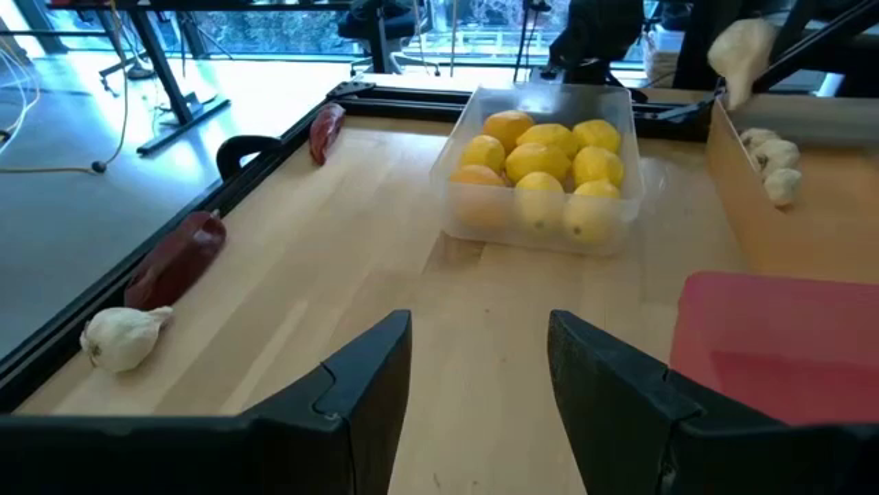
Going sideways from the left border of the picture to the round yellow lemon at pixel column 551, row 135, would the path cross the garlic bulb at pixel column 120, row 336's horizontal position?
Yes
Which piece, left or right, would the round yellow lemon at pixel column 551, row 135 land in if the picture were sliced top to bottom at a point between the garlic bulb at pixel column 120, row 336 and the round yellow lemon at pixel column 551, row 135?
Right
